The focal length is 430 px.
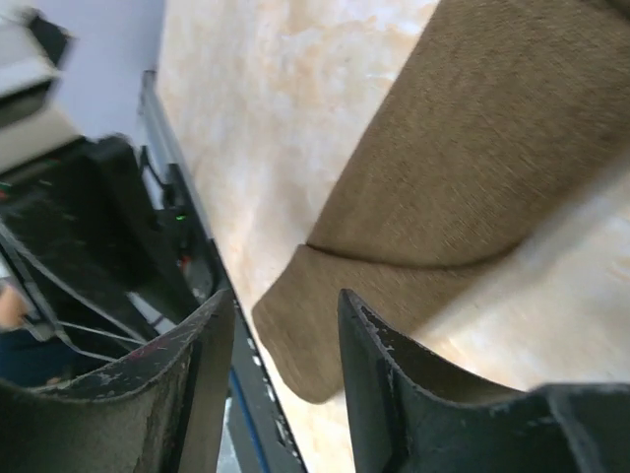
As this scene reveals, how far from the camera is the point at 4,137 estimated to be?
6.80 inches

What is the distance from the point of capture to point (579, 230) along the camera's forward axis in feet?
0.492

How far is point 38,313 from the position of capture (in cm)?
21.9

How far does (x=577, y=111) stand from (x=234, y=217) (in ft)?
1.025

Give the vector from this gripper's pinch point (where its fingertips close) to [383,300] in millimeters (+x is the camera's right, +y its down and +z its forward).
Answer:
(42, 9, 54)

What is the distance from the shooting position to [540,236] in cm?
16.1

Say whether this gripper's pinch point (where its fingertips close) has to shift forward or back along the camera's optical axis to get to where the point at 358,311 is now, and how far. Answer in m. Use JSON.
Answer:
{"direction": "back", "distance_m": 0.030}

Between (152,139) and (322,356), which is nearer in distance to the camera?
(322,356)

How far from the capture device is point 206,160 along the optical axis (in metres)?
0.454

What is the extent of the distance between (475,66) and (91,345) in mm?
227

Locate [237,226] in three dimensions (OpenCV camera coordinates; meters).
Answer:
(-0.072, -0.010, 0.395)

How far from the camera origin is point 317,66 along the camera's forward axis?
0.893ft

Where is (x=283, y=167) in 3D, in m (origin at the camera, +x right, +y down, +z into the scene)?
(-0.024, -0.052, 0.317)

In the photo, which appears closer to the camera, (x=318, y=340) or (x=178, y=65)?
(x=318, y=340)

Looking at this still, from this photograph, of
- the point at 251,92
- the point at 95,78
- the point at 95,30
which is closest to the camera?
the point at 251,92

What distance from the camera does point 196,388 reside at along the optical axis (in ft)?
0.271

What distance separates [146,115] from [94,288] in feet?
1.751

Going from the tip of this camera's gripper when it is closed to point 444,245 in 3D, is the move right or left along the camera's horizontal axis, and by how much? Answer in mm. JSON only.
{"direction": "right", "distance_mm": 62}

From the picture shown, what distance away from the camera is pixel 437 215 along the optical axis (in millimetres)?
173

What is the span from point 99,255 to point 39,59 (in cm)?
8.9

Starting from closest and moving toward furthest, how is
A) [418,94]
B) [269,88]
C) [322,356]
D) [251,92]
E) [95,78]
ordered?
[418,94] < [322,356] < [269,88] < [251,92] < [95,78]

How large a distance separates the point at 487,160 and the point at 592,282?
0.178 ft

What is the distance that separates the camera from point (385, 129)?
18.8cm

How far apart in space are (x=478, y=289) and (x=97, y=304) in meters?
0.171

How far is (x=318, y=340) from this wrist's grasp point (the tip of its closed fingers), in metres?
0.114

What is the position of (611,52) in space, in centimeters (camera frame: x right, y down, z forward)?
(8.0, -4.9, 11.7)

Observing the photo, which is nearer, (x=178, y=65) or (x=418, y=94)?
(x=418, y=94)
